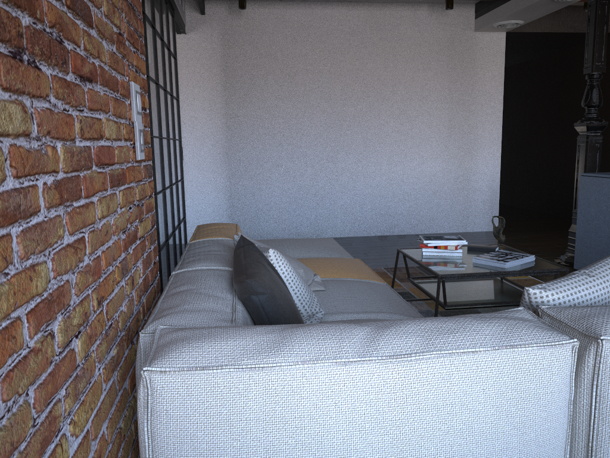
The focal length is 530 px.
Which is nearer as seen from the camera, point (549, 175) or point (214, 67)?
point (214, 67)

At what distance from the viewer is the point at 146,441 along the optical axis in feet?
3.79

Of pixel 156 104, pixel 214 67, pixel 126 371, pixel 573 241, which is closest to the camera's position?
pixel 126 371

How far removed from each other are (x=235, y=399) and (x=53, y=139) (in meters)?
0.65

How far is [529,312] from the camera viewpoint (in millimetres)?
1460

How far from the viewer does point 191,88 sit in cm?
599

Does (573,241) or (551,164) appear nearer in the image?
(573,241)

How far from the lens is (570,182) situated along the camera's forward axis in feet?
25.0

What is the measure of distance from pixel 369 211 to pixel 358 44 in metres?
1.96

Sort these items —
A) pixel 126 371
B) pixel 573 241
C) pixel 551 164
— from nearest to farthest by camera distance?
pixel 126 371 → pixel 573 241 → pixel 551 164

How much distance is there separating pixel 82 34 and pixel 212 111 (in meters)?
4.96

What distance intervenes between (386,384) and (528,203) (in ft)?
27.6

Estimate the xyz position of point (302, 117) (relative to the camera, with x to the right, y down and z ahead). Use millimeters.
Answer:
(-31, -1352, 6202)

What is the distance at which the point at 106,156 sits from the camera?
1395 mm

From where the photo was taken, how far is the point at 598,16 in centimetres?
447

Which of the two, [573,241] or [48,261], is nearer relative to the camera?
[48,261]

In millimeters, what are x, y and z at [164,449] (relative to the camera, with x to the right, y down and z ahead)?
(-304, 470, 1145)

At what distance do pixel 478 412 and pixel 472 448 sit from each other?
8 centimetres

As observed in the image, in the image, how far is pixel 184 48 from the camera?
592 cm

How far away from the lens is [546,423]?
1.25 meters

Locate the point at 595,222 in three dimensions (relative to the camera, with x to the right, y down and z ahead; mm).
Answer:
(2363, -79, 4299)

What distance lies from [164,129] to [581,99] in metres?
6.01

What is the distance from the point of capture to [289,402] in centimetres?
117
